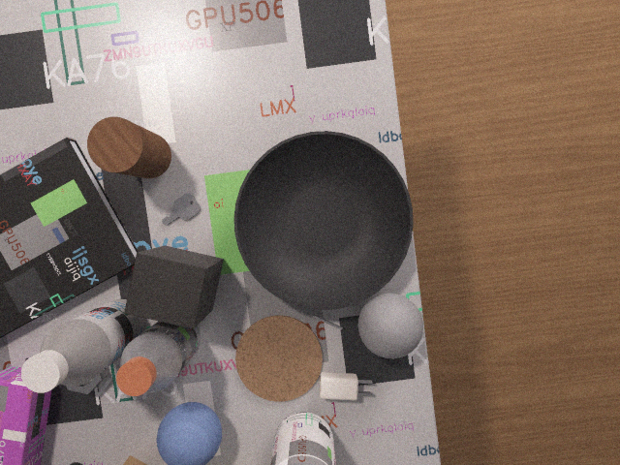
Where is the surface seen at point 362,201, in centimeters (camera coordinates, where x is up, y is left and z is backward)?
(3.3, -5.7, -50.9)

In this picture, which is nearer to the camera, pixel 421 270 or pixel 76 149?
pixel 76 149

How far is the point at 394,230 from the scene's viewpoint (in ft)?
1.611

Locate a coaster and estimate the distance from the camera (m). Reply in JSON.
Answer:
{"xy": [279, 358], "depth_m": 0.519}

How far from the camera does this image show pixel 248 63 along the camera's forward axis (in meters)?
0.506

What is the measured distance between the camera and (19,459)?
0.488 metres

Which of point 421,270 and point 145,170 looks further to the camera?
point 421,270

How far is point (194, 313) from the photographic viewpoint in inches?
17.12

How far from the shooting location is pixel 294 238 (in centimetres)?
51.2

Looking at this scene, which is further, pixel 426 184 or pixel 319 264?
pixel 426 184

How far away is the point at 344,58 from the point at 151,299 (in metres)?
0.319

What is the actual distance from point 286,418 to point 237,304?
137 millimetres

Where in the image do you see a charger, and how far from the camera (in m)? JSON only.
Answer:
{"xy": [341, 386], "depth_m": 0.503}

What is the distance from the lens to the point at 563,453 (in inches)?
46.94

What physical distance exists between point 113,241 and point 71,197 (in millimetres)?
65

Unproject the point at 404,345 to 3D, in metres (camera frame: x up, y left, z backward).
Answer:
(-0.110, -0.092, -0.458)

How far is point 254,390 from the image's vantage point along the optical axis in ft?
1.708

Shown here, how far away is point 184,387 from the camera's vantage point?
0.525 m

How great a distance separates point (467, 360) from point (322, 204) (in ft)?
2.788
